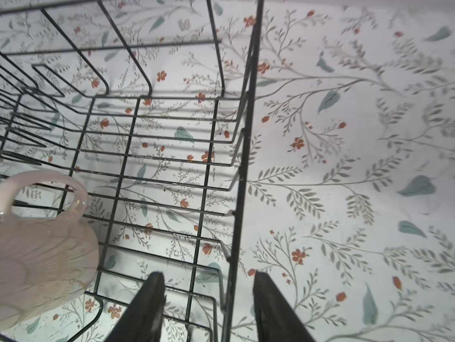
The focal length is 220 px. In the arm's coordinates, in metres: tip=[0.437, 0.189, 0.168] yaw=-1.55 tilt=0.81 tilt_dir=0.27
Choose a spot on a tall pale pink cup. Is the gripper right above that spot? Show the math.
Tall pale pink cup: at (3, 261)
Spot straight below the gripper: (242, 255)
Error right in the image ≈ -0.160 m
Error up in the image ≈ 0.003 m
Image right, in the arm's axes = (cos(yaw), sin(yaw)) = (cos(-1.55), sin(-1.55)) = (0.021, -1.000)
Image up, in the arm's axes = (-sin(yaw), cos(yaw)) = (1.000, 0.021)
Move = error right × image right + error up × image up = -0.160 × (0.021, -1.000) + 0.003 × (1.000, 0.021) = (0.000, 0.160) m
New position = tip + move = (0.437, 0.189) + (0.000, 0.160) = (0.437, 0.349) m
Distance to move = √(0.000² + 0.160²) = 0.160 m
Lined up (within 0.02 m)? 0.160 ≥ 0.02, so no
